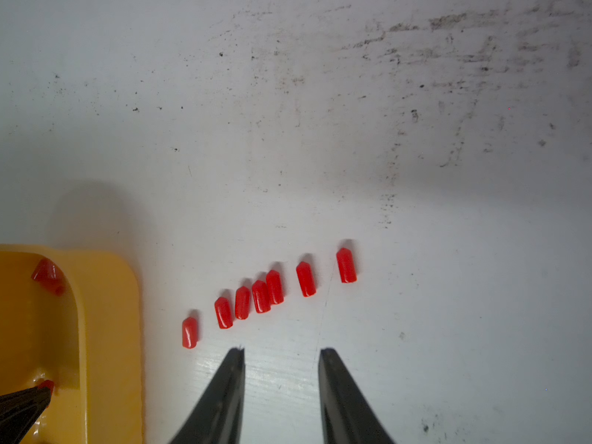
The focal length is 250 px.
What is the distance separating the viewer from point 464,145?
186 mm

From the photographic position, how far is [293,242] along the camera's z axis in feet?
0.665

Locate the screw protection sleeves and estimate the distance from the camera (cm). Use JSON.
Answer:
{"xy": [305, 279], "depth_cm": 19.5}

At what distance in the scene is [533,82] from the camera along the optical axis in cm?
17.9

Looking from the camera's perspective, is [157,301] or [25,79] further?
[25,79]

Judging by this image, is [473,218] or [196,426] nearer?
[196,426]

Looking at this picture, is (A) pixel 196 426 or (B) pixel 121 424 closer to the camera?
(A) pixel 196 426

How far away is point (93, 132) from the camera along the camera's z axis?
9.12 inches

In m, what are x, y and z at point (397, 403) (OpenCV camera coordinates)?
(0.074, 0.126, 0.193)

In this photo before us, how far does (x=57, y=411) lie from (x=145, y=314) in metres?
0.149

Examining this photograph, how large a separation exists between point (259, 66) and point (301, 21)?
0.046 metres

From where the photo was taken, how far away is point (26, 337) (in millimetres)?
240

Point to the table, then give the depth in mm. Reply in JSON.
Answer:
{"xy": [419, 191], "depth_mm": 190}

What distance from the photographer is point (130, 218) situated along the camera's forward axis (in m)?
0.225

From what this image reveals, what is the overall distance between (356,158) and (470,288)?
117 millimetres

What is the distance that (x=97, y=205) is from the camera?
23.1 cm

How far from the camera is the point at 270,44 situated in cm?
20.6

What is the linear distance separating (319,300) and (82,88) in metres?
0.299

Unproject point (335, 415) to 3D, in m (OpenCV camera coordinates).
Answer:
(0.011, 0.053, 0.075)
